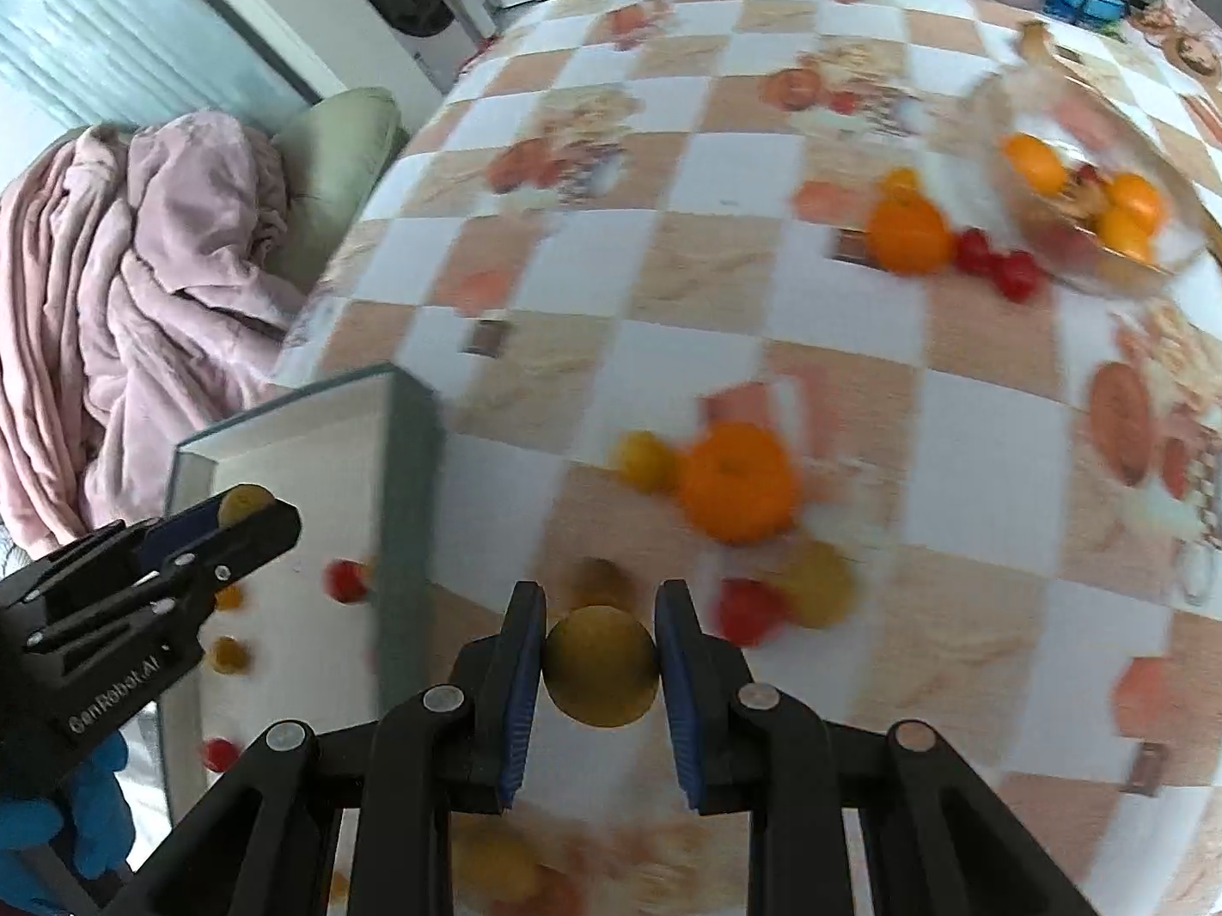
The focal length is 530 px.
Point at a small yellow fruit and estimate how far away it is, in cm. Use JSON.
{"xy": [645, 462], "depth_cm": 18.3}
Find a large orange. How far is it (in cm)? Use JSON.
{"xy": [908, 234], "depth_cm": 15.8}
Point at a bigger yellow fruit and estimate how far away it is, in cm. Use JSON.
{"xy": [598, 652], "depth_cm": 10.2}
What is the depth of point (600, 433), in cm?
20.7
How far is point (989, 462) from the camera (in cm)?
14.7
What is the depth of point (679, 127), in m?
0.251
